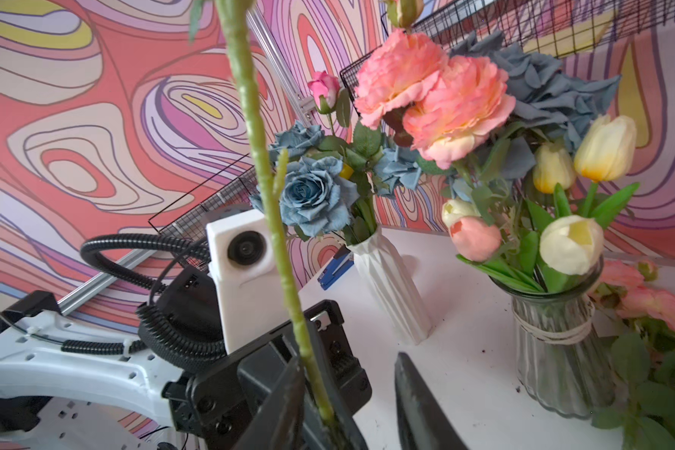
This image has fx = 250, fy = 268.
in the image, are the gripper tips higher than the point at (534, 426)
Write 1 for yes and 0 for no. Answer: 1.
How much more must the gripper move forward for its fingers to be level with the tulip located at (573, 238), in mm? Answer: 78 mm along the approach axis.
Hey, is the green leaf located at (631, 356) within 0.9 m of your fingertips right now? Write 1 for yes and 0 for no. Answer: 1
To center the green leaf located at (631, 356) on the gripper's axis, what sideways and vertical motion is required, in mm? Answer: To center the green leaf located at (631, 356) on the tool axis, the gripper moves 328 mm right and 178 mm down.
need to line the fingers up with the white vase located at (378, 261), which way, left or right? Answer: Going by the photo, right.
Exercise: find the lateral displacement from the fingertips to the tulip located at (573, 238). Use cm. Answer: About 13.9 cm right.
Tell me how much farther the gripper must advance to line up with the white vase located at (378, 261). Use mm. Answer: About 293 mm, forward only.
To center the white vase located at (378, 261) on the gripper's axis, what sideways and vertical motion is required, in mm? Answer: The gripper should go 41 mm right and 158 mm down.
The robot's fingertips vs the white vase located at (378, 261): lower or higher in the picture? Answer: The robot's fingertips are lower in the picture.
